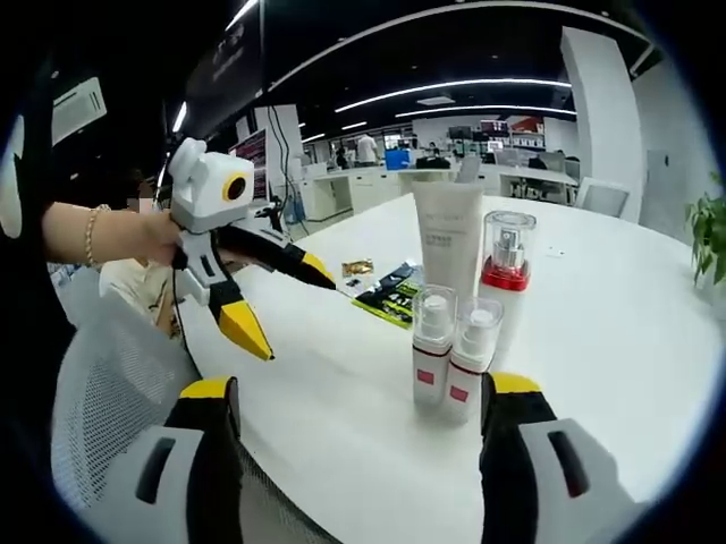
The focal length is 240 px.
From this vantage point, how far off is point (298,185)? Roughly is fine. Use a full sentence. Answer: The depth of point (298,185) is 378 centimetres.
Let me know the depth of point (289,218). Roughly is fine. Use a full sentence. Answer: Point (289,218) appears at a camera distance of 409 centimetres.
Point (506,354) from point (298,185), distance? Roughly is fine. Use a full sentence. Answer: Taking depth into account, point (506,354) and point (298,185) are 409 centimetres apart.
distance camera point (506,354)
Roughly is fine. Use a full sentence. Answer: From where the picture was taken, point (506,354) is about 17 centimetres away.
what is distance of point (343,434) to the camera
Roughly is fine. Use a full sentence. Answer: From the lens, point (343,434) is about 19 centimetres away.
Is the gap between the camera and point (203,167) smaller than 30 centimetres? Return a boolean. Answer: True
